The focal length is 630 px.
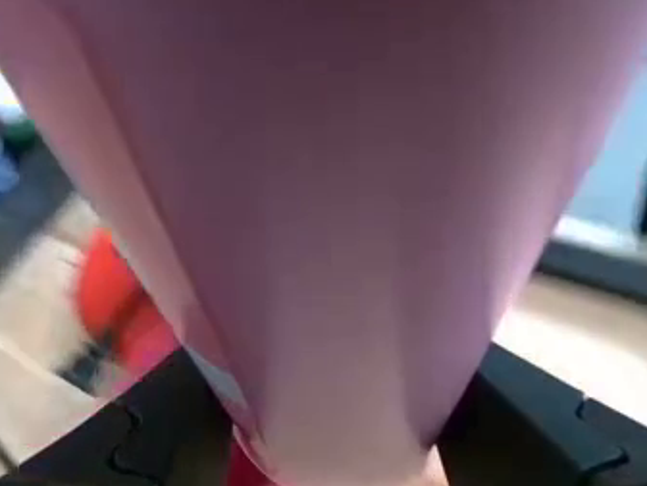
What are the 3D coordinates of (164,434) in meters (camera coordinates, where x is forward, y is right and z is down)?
(0.065, -0.017, 0.020)

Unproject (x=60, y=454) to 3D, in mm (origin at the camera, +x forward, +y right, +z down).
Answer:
(60, -26, 21)

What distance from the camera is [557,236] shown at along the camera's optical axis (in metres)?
0.35

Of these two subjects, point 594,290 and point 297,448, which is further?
point 594,290

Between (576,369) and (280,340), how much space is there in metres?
0.29

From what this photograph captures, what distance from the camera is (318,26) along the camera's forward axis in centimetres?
3.5

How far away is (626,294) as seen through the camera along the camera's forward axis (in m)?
0.33

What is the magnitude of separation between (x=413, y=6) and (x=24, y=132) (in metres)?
0.48

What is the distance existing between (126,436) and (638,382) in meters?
0.30

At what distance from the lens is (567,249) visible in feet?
1.13

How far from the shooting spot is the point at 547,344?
0.33 meters

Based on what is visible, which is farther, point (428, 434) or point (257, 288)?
point (428, 434)

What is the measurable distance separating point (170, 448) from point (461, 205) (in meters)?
0.04

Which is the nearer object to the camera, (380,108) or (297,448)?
(380,108)

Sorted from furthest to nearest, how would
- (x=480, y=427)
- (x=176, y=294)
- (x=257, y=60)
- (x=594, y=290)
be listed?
(x=594, y=290), (x=480, y=427), (x=176, y=294), (x=257, y=60)

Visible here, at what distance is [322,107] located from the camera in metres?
0.04

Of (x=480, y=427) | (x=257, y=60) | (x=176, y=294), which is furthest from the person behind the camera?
(x=480, y=427)

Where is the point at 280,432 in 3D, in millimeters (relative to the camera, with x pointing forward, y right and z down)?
(83, -6, 25)

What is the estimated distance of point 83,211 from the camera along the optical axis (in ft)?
1.57

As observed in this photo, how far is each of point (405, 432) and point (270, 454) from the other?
0.02 metres

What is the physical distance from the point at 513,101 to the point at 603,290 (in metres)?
0.32

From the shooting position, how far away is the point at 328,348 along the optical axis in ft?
0.20

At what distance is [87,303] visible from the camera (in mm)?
382
